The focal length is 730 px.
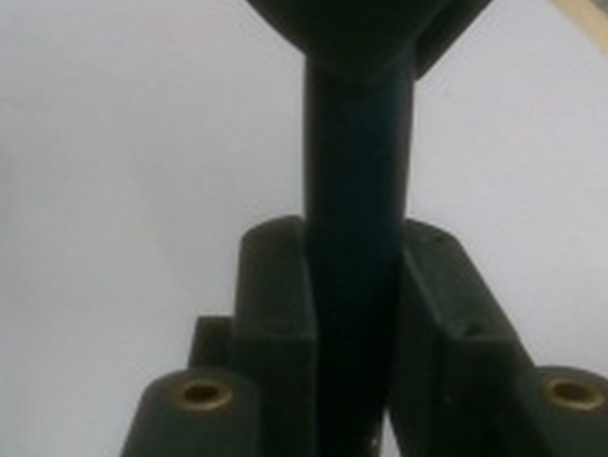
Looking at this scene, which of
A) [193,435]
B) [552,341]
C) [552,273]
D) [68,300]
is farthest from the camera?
[552,273]

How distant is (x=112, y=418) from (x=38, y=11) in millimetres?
217

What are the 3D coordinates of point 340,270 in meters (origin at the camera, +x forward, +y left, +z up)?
(0.087, -0.004, -0.005)

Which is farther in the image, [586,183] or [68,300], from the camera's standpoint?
[586,183]

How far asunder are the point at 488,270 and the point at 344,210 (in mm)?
235

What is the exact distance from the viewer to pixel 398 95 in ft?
0.259

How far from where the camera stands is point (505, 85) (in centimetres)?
42.6

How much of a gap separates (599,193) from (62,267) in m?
0.266

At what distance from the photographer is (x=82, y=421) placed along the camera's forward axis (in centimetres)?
20.6

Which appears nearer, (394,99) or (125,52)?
(394,99)

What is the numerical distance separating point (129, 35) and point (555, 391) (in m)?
0.317

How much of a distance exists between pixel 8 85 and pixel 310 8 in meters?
0.269

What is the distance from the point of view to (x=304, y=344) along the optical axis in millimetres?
73

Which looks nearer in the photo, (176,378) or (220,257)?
(176,378)

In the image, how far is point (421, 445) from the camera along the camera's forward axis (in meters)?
0.080

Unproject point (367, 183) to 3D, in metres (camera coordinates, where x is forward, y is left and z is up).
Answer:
(0.082, -0.007, 0.005)

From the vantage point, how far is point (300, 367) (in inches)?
2.90

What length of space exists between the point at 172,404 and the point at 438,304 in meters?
0.031

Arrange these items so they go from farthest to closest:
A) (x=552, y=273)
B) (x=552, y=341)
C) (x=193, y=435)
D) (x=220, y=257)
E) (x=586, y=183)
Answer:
(x=586, y=183)
(x=552, y=273)
(x=552, y=341)
(x=220, y=257)
(x=193, y=435)

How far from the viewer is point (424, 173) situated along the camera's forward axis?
1.120 feet

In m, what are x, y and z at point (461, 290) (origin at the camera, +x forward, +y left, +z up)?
(0.083, -0.018, -0.007)

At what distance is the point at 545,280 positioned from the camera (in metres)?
0.313

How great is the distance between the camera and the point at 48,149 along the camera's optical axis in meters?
0.278
